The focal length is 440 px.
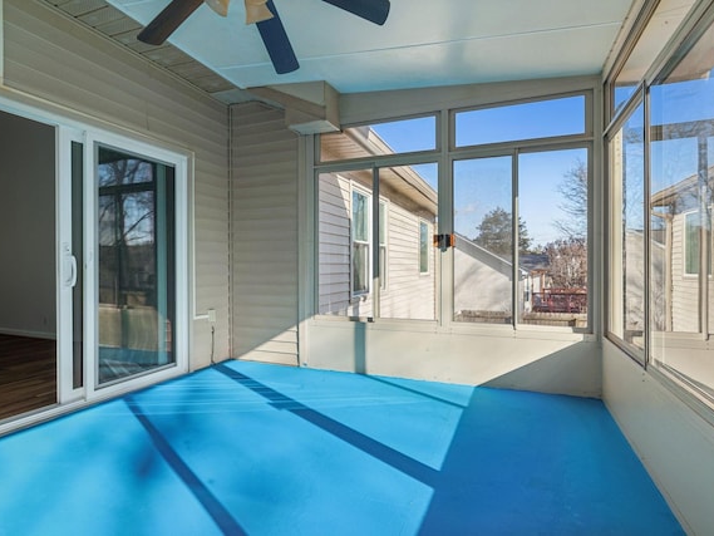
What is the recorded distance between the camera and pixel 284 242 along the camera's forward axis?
15.5ft

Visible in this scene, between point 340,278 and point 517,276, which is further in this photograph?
point 340,278

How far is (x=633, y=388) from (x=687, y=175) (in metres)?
1.36

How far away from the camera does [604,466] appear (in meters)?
2.49

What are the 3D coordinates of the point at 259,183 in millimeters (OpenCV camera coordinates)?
(-1092, -936, 4846)

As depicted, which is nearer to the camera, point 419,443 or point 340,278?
point 419,443

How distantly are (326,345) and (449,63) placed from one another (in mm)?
2893

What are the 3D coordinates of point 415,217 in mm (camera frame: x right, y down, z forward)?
(588, -503, 4385)

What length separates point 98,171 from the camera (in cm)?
347

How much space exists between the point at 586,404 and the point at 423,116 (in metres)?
2.89

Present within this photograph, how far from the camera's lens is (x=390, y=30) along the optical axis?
308 cm

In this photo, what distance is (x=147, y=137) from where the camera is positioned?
387 centimetres

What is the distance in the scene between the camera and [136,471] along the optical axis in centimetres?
238

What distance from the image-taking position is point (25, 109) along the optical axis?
9.65 ft

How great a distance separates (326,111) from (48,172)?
15.2 ft

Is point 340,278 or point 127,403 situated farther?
point 340,278

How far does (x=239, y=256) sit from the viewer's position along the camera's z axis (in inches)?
194

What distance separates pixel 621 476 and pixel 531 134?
2.71 metres

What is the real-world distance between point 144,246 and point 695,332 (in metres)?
4.04

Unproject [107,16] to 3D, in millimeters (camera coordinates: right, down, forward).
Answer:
(-1850, -1858, 3204)

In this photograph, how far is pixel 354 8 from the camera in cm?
238

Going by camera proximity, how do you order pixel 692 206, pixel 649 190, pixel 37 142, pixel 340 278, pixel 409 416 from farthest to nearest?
pixel 37 142 → pixel 340 278 → pixel 409 416 → pixel 649 190 → pixel 692 206

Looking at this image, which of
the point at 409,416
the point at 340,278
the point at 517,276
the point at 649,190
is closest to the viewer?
the point at 649,190
